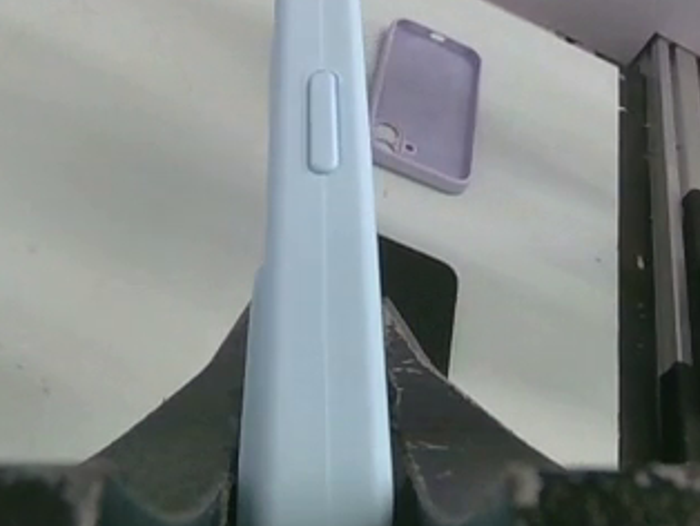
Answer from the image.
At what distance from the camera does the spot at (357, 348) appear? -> The spot at (357, 348) sits about 0.086 meters away.
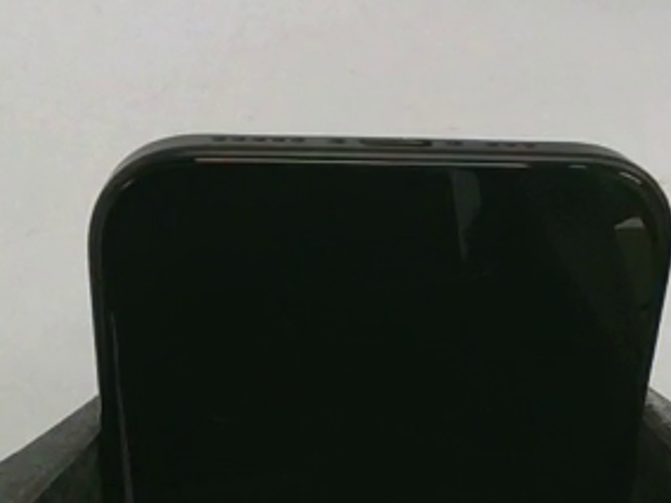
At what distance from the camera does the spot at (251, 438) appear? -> The spot at (251, 438) sits about 0.121 meters away.
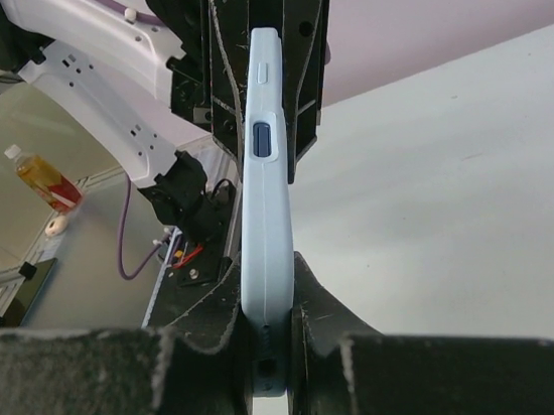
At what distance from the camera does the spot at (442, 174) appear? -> The spot at (442, 174) sits about 0.506 meters away.
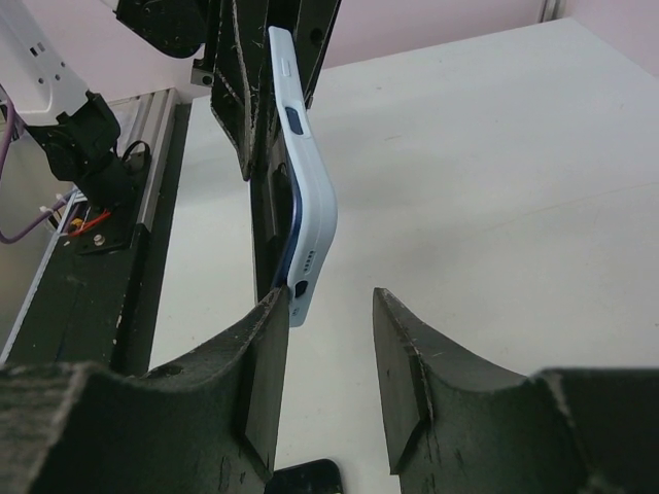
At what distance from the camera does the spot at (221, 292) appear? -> The spot at (221, 292) sits about 0.435 meters away.
